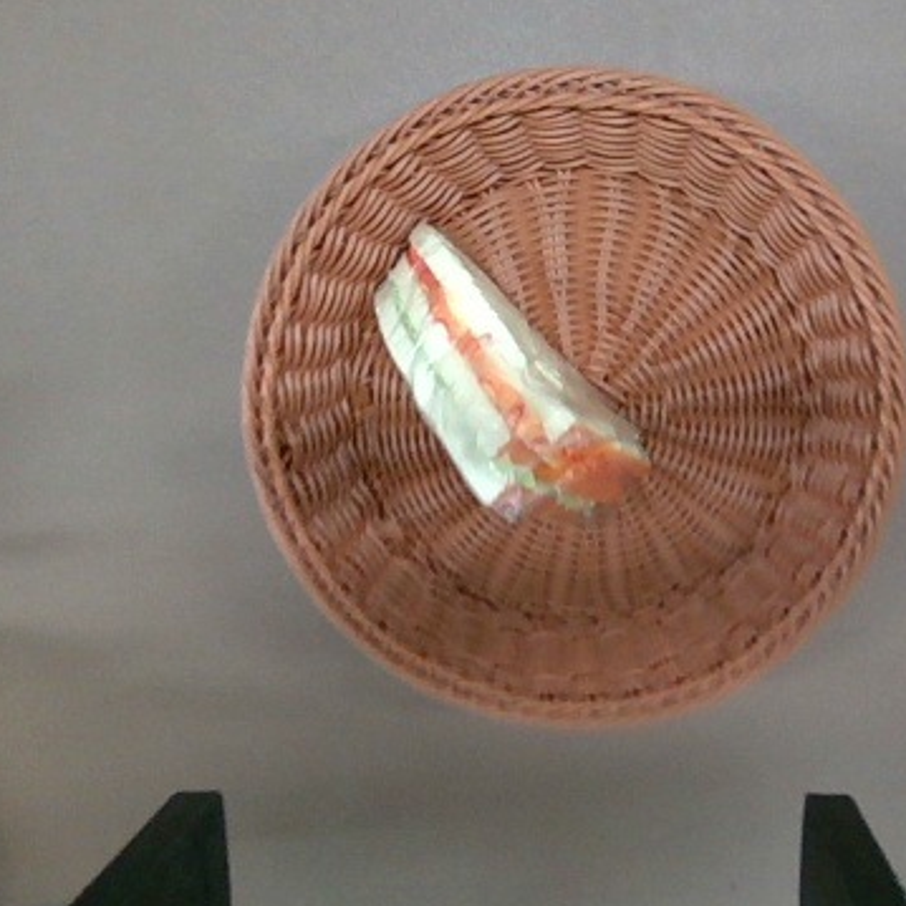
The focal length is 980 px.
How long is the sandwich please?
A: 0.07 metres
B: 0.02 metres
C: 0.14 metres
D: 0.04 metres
C: 0.14 metres
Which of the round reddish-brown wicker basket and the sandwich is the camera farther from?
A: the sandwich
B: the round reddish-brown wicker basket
B: the round reddish-brown wicker basket
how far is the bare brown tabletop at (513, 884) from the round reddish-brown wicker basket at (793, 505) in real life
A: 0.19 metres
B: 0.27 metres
B: 0.27 metres
